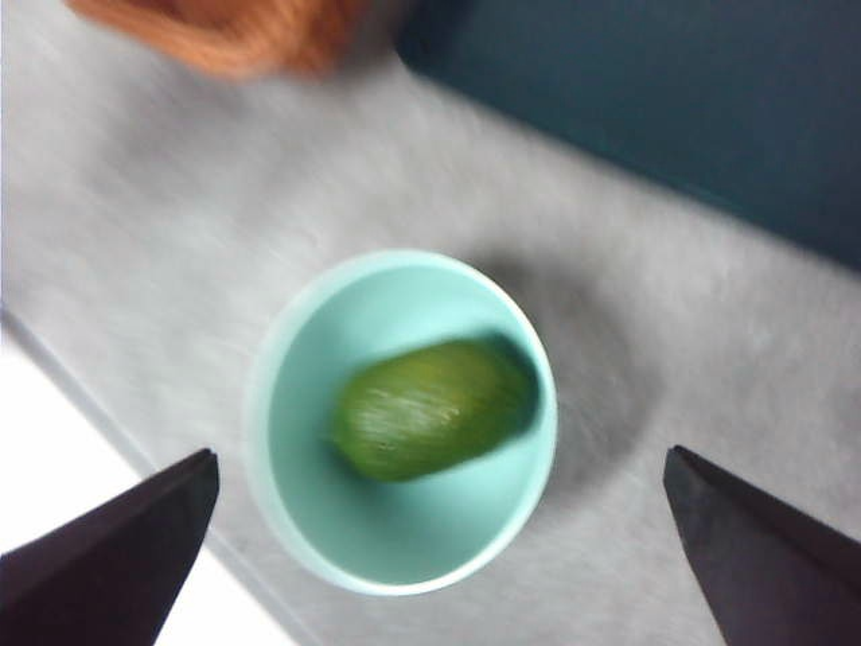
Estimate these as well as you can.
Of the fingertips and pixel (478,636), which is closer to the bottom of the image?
Pixel (478,636) is closer to the bottom edge than the fingertips.

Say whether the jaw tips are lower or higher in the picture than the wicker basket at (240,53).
In the picture, the jaw tips appear lower than the wicker basket at (240,53).

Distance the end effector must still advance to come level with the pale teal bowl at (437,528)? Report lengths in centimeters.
8.9 centimeters in the pointing direction.

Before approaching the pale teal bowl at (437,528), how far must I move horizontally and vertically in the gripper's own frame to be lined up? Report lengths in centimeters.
Move the gripper 0.2 centimeters to the left and 9.0 centimeters down.

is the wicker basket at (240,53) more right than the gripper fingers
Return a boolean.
False

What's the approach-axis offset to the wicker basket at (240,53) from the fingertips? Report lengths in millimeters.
Around 203 millimeters to go.

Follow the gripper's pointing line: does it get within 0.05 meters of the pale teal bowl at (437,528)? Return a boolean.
False

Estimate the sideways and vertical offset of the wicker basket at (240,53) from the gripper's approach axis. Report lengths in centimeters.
The alignment correction needed for the wicker basket at (240,53) in the gripper's own frame is 9.3 centimeters to the left and 8.6 centimeters up.

